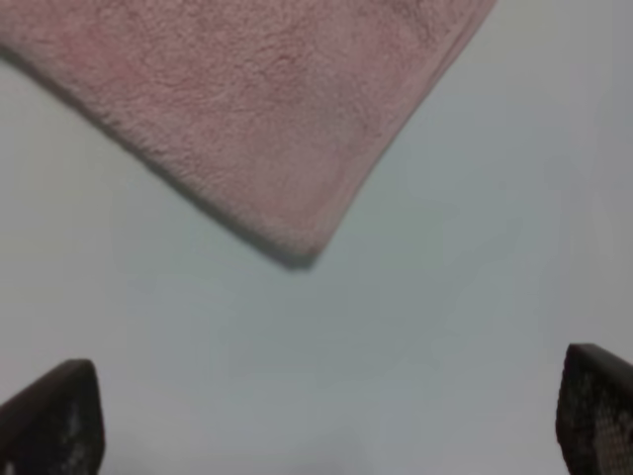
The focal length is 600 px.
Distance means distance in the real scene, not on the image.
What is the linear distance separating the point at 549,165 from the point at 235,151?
0.555ft

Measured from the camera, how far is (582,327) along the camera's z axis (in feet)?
1.13

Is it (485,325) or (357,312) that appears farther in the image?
(485,325)

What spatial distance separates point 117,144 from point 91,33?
0.134ft

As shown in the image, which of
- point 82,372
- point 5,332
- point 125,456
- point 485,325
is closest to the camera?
point 82,372

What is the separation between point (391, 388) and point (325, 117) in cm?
13.7

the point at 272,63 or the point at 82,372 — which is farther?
the point at 272,63

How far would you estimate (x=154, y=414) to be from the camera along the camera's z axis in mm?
254

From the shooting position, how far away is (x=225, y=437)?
26.8 cm

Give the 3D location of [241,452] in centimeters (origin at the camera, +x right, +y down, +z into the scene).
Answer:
(-3.4, 9.6, 27.2)

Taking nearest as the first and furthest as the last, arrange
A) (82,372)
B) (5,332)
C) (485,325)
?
(82,372) < (5,332) < (485,325)

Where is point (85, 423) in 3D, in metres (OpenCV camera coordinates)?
(-0.039, 0.031, 0.102)

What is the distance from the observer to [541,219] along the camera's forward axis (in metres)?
0.32

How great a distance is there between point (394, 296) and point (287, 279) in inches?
2.22

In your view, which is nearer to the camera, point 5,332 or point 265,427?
point 5,332

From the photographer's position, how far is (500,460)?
335 millimetres

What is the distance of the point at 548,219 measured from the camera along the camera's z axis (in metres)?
0.32

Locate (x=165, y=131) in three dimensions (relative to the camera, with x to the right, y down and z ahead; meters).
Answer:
(-0.058, -0.042, 0.232)

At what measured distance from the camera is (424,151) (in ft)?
0.94

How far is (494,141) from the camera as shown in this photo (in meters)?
0.30

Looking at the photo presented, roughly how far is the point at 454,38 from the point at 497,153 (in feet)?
0.20

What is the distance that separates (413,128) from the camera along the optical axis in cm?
28.2

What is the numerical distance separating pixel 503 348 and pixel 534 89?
0.14 m
